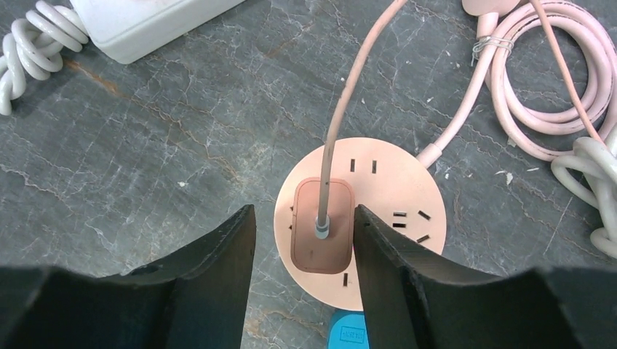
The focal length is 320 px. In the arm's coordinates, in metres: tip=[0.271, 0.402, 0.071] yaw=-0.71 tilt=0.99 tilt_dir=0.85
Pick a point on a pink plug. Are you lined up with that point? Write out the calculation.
Pink plug: at (322, 235)
Spot straight below the gripper: (303, 210)
Error right in the picture: about 0.009 m
Error up in the picture: about -0.011 m
Picture right, in the arm's axes = (cos(yaw), sin(yaw)) = (cos(-0.71), sin(-0.71)) = (0.758, -0.652)
Picture up, in the arm's axes = (-sin(yaw), cos(yaw)) = (0.652, 0.758)
Move = error right * picture right + error up * picture up = 0.009 * (0.758, -0.652) + (-0.011) * (0.652, 0.758) = (0.000, -0.014) m
New position = tip + move = (0.271, 0.402) + (0.000, -0.014) = (0.271, 0.388) m
Length of the move = sqrt(0.000^2 + (-0.014)^2) = 0.014 m
Lined up (within 0.02 m)? 0.014 < 0.02, so yes
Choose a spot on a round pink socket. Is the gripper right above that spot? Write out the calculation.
Round pink socket: at (401, 182)
Spot straight below the gripper: (303, 210)
Error right in the picture: about 0.057 m
Error up in the picture: about 0.016 m
Picture right, in the arm's axes = (cos(yaw), sin(yaw)) = (cos(-0.71), sin(-0.71)) = (0.758, -0.652)
Picture up, in the arm's axes = (-sin(yaw), cos(yaw)) = (0.652, 0.758)
Move = error right * picture right + error up * picture up = 0.057 * (0.758, -0.652) + 0.016 * (0.652, 0.758) = (0.054, -0.025) m
New position = tip + move = (0.271, 0.402) + (0.054, -0.025) = (0.325, 0.377) m
Length of the move = sqrt(0.054^2 + (-0.025)^2) = 0.060 m
Lined up (within 0.02 m)? 0.060 >= 0.02, so no
